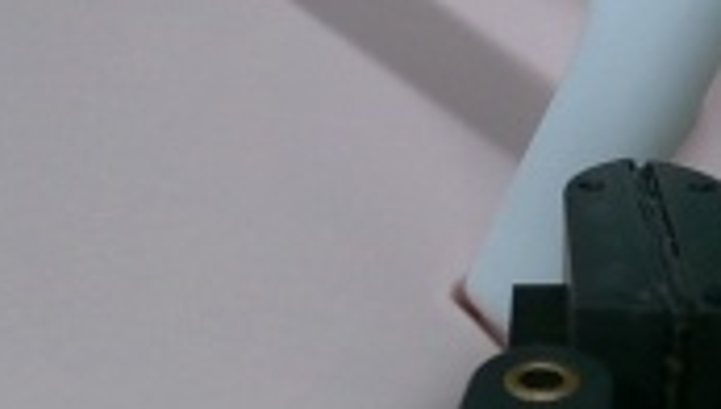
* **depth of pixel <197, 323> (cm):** 15
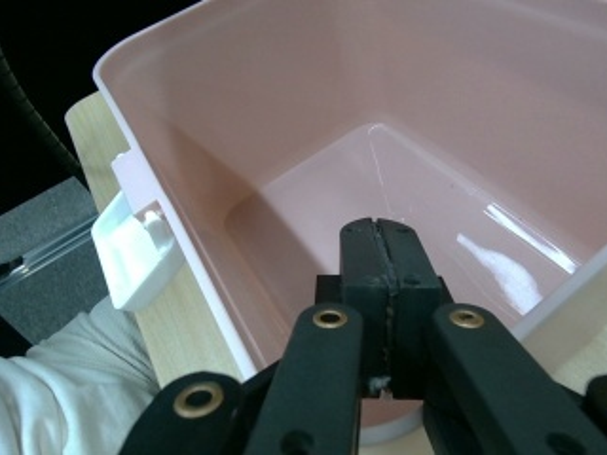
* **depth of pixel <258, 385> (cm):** 6
